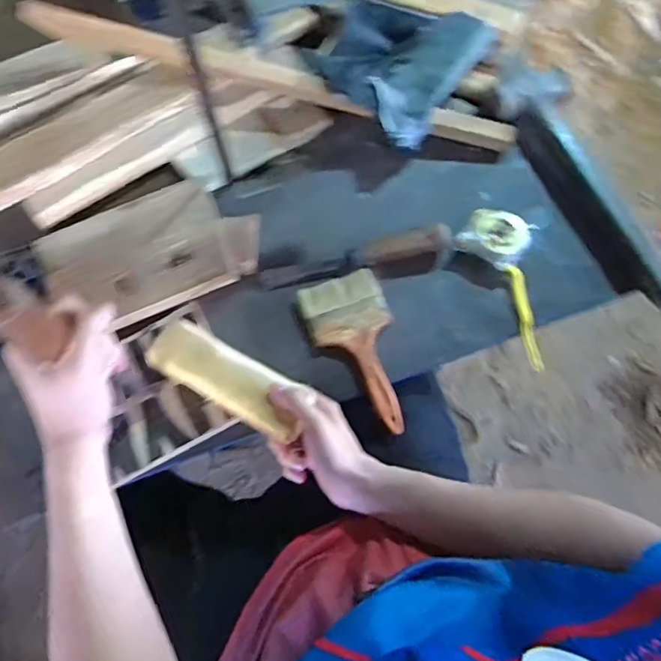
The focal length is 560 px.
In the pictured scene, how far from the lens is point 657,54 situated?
6.176 feet

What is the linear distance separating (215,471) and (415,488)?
0.86m

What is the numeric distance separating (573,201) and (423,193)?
18.7cm

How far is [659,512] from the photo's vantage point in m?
1.25

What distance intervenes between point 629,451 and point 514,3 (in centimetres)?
101.2

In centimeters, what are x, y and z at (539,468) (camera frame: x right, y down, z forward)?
(48.7, 32.2, 129.4)

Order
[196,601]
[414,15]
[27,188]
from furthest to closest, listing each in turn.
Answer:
[414,15], [27,188], [196,601]

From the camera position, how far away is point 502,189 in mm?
696

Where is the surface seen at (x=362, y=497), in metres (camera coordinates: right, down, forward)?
(0.029, 0.154, 0.513)

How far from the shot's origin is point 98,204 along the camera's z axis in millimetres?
705

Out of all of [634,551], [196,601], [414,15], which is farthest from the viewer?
[414,15]

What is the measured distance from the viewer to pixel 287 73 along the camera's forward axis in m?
0.71

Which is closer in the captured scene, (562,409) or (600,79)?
(562,409)

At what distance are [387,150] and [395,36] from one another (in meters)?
0.15

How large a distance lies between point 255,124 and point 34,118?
277mm

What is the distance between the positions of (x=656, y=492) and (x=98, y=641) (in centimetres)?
128.7

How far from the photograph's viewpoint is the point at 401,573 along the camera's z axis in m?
0.47

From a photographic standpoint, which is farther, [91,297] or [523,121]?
[523,121]

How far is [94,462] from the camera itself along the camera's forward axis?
412 millimetres

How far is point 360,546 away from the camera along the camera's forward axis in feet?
1.71

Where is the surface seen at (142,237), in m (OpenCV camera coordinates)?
(-0.225, -0.111, 0.667)

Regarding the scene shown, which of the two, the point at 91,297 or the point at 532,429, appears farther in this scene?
the point at 532,429

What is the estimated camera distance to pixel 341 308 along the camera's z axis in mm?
637
